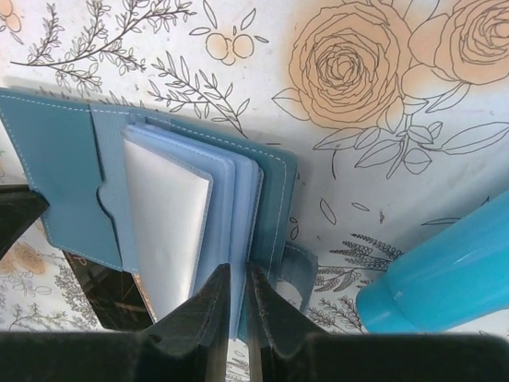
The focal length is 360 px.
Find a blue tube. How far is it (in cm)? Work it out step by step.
Pixel: (453, 267)
Opposite edges: (440, 234), (489, 313)
Span in pixels = √((489 - 440)² + (313 - 234)²) = 93 px
Physical span ≈ 3.0 cm
Depth = focal length × physical span / span in pixels = 360 × 3.0 / 93 = 11.6 cm
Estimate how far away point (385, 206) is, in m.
0.143
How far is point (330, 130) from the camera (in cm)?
13.6
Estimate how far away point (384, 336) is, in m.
0.034
